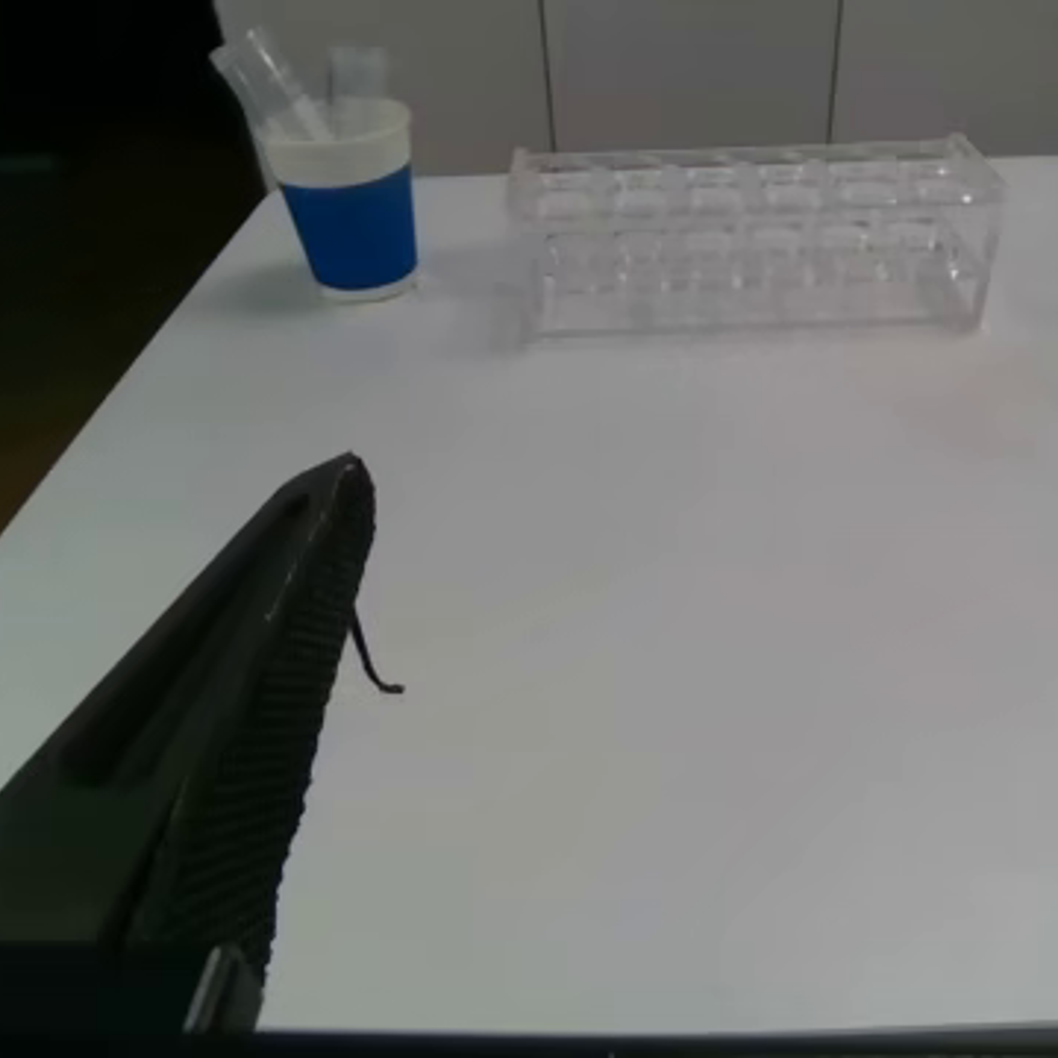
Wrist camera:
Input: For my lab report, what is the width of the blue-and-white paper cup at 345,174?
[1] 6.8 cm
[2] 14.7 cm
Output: [1]
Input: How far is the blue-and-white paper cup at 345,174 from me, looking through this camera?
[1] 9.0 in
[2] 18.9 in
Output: [2]
